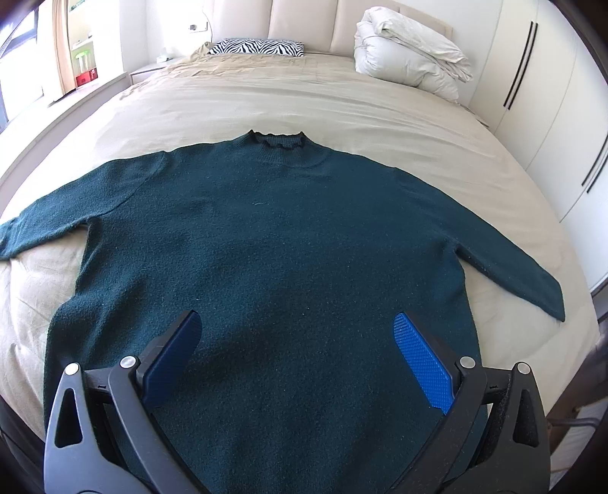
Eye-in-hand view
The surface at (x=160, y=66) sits 1156 millimeters from the camera.
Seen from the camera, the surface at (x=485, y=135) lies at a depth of 710 millimeters.
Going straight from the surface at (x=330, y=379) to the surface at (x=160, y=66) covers 2063 millimeters.
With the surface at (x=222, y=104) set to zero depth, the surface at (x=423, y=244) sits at -200 millimeters.
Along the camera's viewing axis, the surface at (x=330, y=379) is 172 millimeters out.
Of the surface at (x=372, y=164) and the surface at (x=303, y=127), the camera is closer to the surface at (x=372, y=164).
